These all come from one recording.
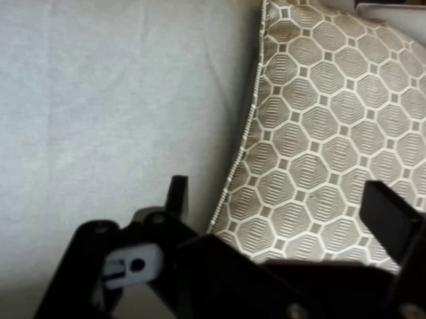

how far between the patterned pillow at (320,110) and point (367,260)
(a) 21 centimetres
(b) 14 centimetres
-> (a)
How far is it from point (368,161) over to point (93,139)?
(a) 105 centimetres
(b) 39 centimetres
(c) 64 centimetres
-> (b)
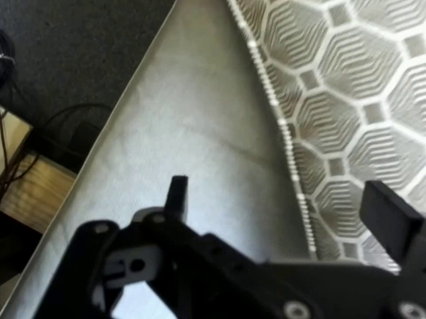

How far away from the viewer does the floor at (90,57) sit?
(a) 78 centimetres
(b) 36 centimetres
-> (a)
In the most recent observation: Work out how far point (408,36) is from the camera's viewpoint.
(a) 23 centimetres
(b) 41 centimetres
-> (a)
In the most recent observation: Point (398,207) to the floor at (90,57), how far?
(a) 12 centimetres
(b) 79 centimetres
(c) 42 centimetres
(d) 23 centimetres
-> (b)
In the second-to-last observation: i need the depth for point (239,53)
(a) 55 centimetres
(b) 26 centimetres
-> (a)
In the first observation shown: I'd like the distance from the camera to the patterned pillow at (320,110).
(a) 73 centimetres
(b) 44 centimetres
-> (b)
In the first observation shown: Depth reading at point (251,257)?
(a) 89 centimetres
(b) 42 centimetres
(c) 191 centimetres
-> (b)
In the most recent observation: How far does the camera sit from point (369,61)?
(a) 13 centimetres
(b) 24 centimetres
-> (b)
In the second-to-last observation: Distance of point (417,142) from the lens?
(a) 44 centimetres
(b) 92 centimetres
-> (a)
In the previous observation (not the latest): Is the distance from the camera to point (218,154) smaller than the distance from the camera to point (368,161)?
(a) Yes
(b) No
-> (b)
